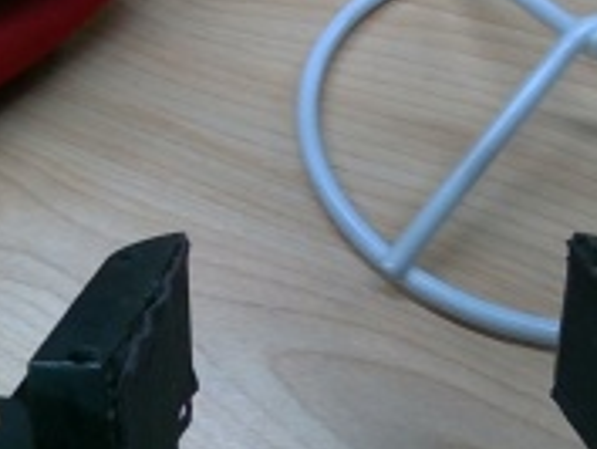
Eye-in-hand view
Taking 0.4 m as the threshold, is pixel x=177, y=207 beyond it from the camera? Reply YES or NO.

NO

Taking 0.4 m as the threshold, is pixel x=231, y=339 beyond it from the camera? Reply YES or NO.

NO

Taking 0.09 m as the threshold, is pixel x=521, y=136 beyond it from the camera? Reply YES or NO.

YES

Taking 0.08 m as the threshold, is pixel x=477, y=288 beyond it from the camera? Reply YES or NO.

YES

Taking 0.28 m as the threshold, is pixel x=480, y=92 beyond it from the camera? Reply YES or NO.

NO

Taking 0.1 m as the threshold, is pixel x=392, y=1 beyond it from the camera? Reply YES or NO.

YES

